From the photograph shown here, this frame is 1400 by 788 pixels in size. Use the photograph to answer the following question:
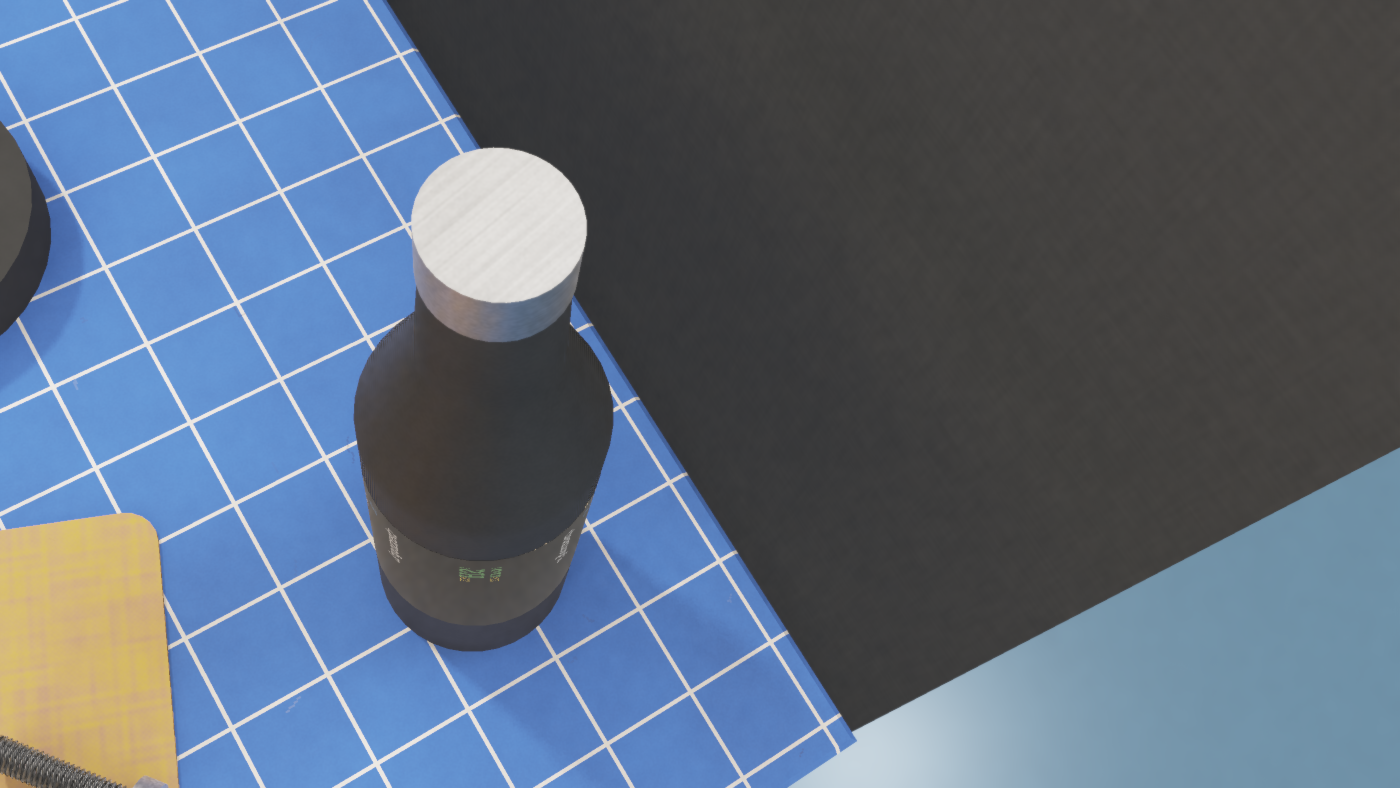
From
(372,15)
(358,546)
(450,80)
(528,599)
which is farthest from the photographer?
(450,80)

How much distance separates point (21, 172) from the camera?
1.481ft

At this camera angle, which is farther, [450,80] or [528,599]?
[450,80]

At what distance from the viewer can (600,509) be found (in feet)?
1.536

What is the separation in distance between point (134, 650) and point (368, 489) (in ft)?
0.451

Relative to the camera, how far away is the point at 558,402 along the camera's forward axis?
296mm

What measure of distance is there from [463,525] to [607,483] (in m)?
0.159

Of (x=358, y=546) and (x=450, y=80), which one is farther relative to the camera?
(x=450, y=80)

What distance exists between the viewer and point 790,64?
568mm

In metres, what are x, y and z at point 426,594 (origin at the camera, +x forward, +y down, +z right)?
(0.383, 0.054, -0.074)

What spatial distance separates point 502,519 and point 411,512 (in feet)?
0.068

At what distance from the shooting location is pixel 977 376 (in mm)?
556

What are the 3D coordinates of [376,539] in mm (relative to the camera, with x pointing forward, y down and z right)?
(381, 39, -88)

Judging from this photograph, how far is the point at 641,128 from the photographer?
2.400ft

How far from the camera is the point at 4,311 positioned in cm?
44.9

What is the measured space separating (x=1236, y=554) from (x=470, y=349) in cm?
126.0

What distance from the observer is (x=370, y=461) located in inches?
12.47

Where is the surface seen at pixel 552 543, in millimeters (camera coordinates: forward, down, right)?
(347, 37, -36)

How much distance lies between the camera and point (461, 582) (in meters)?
0.360

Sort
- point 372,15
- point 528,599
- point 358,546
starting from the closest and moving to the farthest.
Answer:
1. point 528,599
2. point 358,546
3. point 372,15

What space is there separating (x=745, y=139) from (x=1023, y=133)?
197 mm

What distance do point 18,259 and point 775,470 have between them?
0.444 metres
